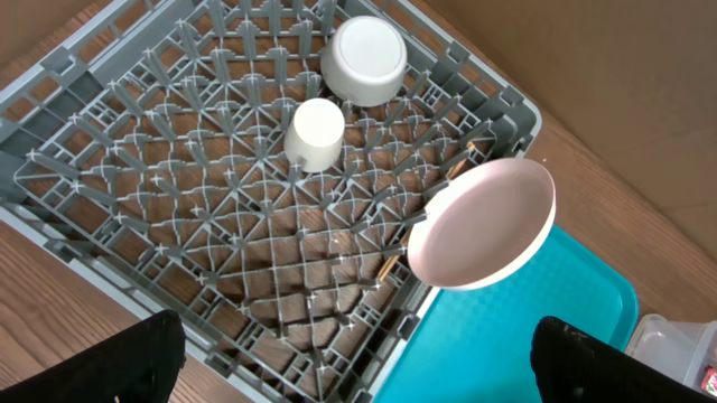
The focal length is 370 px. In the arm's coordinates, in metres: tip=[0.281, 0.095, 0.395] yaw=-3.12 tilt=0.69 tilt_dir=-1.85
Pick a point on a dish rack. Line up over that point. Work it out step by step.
Dish rack: pixel (275, 303)
Where the gripper would land: (285, 284)
Offset right in the picture ~ -0.012 m
Offset up in the picture ~ -0.025 m
Picture right, in the arm's axes = (cos(yaw), sin(yaw)) = (cos(-3.12), sin(-3.12)) = (-1.000, -0.022)
Picture up, in the arm's axes = (-sin(yaw), cos(yaw)) = (0.022, -1.000)
Move = offset right * picture right + offset up * picture up = -0.012 * (-1.000, -0.022) + (-0.025) * (0.022, -1.000) = (0.011, 0.025) m
Goal = tip + move = (0.281, 0.095) + (0.011, 0.025) = (0.292, 0.120) m
Length of the move = sqrt(0.011**2 + 0.025**2) = 0.027 m
Lined up before the move (within 0.02 m)? 0.027 >= 0.02, so no
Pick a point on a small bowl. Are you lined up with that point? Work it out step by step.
Small bowl: pixel (482, 234)
Where the gripper would land: (285, 284)
Offset right in the picture ~ 0.211 m
Offset up in the picture ~ 0.059 m
Picture right, in the arm's axes = (cos(yaw), sin(yaw)) = (cos(-3.12), sin(-3.12)) = (-1.000, -0.022)
Picture up, in the arm's axes = (-sin(yaw), cos(yaw)) = (0.022, -1.000)
Move = offset right * picture right + offset up * picture up = 0.211 * (-1.000, -0.022) + 0.059 * (0.022, -1.000) = (-0.210, -0.064) m
Goal = tip + move = (0.281, 0.095) + (-0.210, -0.064) = (0.071, 0.031) m
Length of the move = sqrt((-0.210)**2 + (-0.064)**2) = 0.220 m
Lined up (within 0.02 m)? 0.220 >= 0.02, so no
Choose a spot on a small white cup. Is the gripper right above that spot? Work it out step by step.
Small white cup: pixel (364, 50)
Where the gripper would land: (285, 284)
Offset right in the picture ~ 0.080 m
Offset up in the picture ~ 0.290 m
Picture right, in the arm's axes = (cos(yaw), sin(yaw)) = (cos(-3.12), sin(-3.12)) = (-1.000, -0.022)
Picture up, in the arm's axes = (-sin(yaw), cos(yaw)) = (0.022, -1.000)
Move = offset right * picture right + offset up * picture up = 0.080 * (-1.000, -0.022) + 0.290 * (0.022, -1.000) = (-0.074, -0.292) m
Goal = tip + move = (0.281, 0.095) + (-0.074, -0.292) = (0.207, -0.197) m
Length of the move = sqrt((-0.074)**2 + (-0.292)**2) = 0.301 m
Lined up (within 0.02 m)? 0.301 >= 0.02, so no
